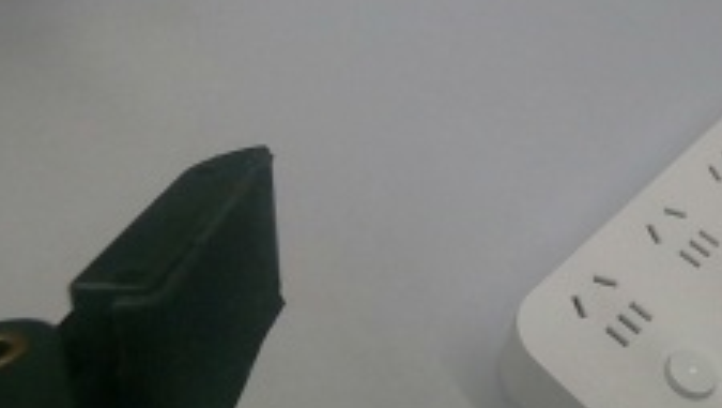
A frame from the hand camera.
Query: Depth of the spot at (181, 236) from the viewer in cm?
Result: ~7.7 cm
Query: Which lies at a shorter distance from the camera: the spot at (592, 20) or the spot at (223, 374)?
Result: The spot at (223, 374)
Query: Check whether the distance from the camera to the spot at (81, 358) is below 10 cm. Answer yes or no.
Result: Yes
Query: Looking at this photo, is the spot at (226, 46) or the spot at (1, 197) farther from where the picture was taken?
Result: The spot at (226, 46)
